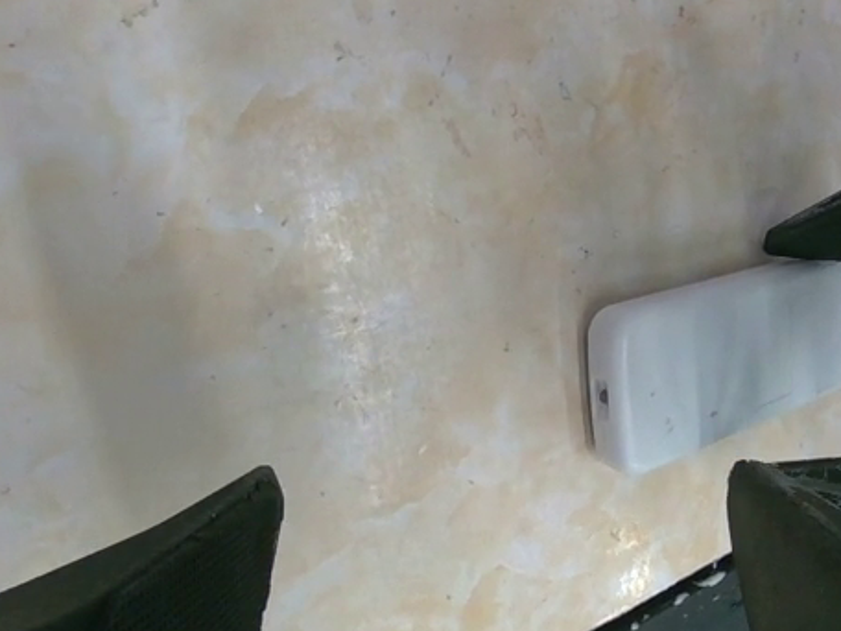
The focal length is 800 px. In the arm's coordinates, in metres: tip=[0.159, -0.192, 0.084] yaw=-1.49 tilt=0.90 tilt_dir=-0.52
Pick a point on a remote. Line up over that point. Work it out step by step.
Remote: pixel (731, 366)
Spot straight below the gripper: (345, 413)
Error right in the picture ≈ 0.130 m
Error up in the picture ≈ 0.004 m
Picture right, in the arm's axes = (cos(yaw), sin(yaw)) = (cos(-1.49), sin(-1.49)) = (0.081, -0.997)
Picture up, in the arm's axes = (-sin(yaw), cos(yaw)) = (0.997, 0.081)
Move = error right × picture right + error up × picture up = 0.130 × (0.081, -0.997) + 0.004 × (0.997, 0.081) = (0.015, -0.129) m
New position = tip + move = (0.159, -0.192) + (0.015, -0.129) = (0.174, -0.321) m
Distance to move = √(0.015² + (-0.129)²) = 0.130 m
Lined up already (within 0.02 m)? 0.130 ≥ 0.02, so no
